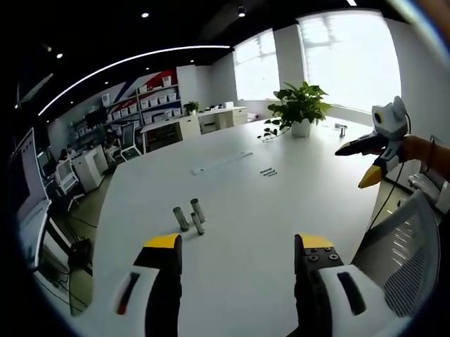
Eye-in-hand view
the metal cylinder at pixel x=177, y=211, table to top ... 6.4 cm.
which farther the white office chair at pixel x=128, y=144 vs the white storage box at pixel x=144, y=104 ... The white storage box.
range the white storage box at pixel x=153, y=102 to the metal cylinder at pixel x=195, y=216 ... 534.1 cm.
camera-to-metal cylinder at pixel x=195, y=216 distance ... 29.2 cm.
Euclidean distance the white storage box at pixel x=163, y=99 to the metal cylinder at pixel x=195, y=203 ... 532.4 cm.
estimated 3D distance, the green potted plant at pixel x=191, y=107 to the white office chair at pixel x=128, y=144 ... 179.6 cm.
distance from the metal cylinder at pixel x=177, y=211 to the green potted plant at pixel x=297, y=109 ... 81.1 cm.
